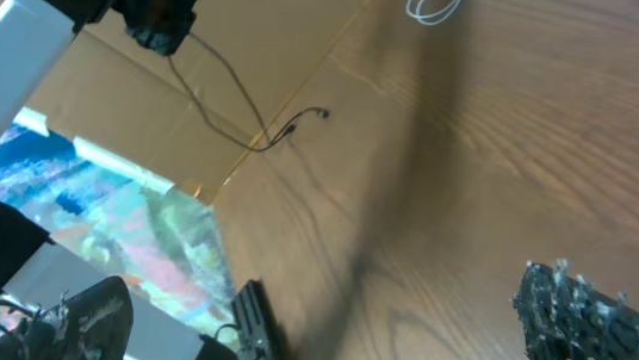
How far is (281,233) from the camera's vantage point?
2.287 feet

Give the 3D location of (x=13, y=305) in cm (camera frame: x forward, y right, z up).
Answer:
(31.7, -25.4, -10.5)

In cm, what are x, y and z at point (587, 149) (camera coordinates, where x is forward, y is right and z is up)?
(39.0, 27.0, 3.1)

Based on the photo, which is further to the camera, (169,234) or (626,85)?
(169,234)

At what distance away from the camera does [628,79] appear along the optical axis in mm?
392

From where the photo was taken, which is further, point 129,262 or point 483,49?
point 129,262

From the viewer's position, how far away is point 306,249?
0.628 meters

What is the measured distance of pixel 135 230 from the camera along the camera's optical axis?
938 millimetres

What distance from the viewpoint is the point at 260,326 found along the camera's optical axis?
23.21 inches

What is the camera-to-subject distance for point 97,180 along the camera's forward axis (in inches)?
33.28

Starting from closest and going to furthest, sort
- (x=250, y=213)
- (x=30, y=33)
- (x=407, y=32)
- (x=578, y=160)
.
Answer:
(x=30, y=33)
(x=578, y=160)
(x=407, y=32)
(x=250, y=213)

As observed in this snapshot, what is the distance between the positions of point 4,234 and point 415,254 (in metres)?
0.410

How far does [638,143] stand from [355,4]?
2.165 ft

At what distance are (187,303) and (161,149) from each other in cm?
48.8

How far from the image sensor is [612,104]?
15.49 inches

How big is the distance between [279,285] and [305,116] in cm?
36.6

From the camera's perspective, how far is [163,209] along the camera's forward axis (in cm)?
94.0

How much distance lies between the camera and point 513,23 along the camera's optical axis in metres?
0.534

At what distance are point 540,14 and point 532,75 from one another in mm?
102

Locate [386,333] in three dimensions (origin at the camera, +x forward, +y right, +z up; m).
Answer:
(0.458, 0.079, -0.179)

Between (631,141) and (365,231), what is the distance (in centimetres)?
31.7

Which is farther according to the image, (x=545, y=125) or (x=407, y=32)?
(x=407, y=32)

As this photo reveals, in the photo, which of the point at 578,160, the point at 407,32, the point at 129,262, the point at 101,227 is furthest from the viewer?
the point at 129,262
